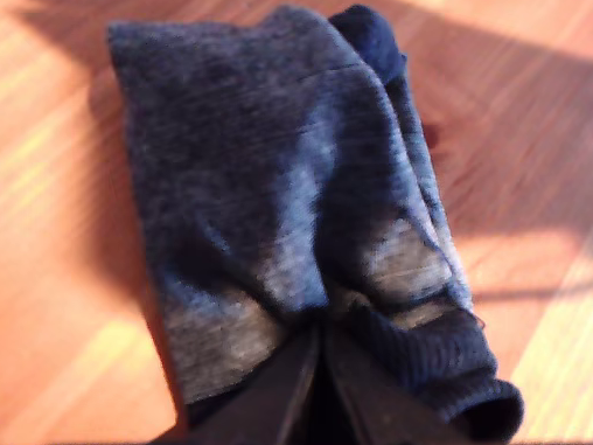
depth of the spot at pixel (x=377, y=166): 11.8 cm
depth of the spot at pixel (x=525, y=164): 17.2 cm
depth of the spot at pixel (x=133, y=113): 12.0 cm
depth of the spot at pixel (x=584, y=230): 17.2 cm
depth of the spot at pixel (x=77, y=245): 12.8 cm
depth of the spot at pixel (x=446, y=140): 16.6 cm
